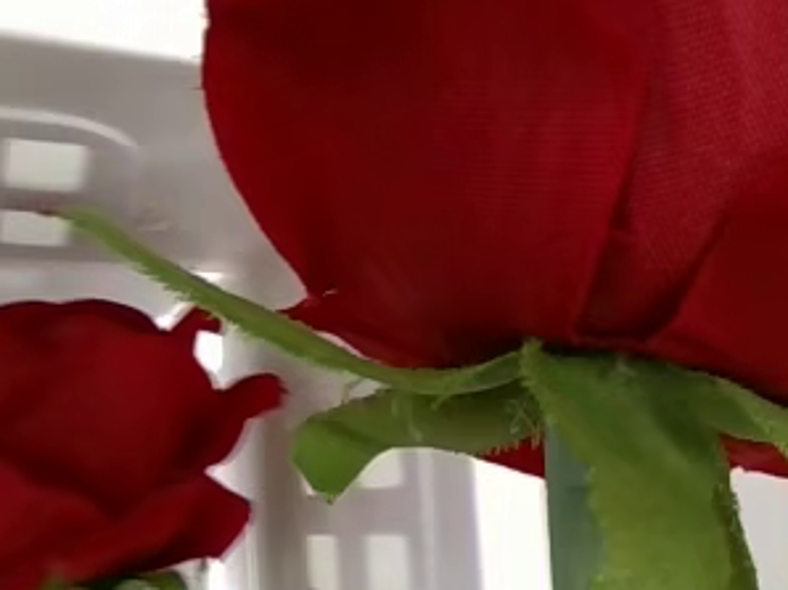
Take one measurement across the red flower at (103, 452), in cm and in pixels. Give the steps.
Physical size ~ 5.5 cm
Opposite edges: (103, 302), (103, 578)
Apparent size = 578 - 302 = 276 px
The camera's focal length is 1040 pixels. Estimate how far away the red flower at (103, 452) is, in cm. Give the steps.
Distance from the camera = focal length * physical size / apparent size = 1040 * 5.5 / 276 = 20.7 cm
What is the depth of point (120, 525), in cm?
19.8
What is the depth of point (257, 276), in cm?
27.7
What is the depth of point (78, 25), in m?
0.172
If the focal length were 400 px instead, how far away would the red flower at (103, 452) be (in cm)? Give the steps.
Distance from the camera = focal length * physical size / apparent size = 400 * 5.5 / 276 = 8.0 cm
